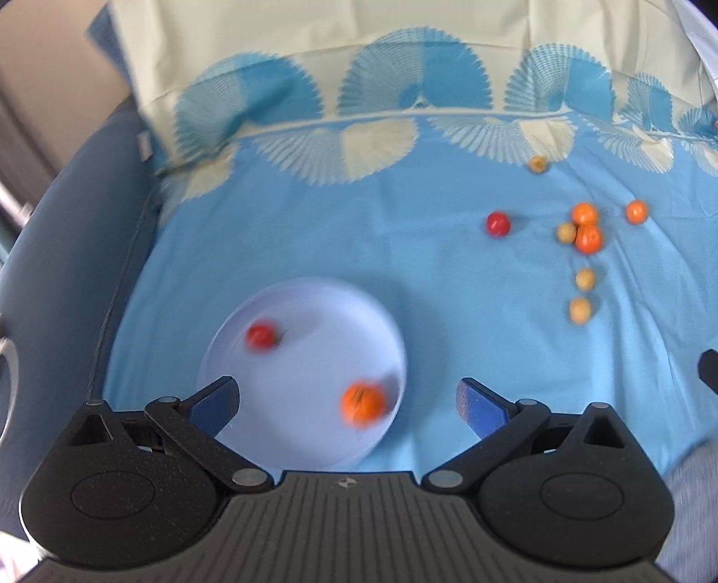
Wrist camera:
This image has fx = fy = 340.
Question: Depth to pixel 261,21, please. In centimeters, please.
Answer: 36.7 cm or so.

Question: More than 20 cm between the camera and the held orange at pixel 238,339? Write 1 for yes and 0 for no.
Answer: I don't see the held orange anywhere in the frame.

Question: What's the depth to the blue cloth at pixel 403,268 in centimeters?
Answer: Somewhere near 36.5 cm.

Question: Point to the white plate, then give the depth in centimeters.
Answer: 314,304, 34.4 cm

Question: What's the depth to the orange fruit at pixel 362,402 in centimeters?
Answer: It's about 26.4 cm away.

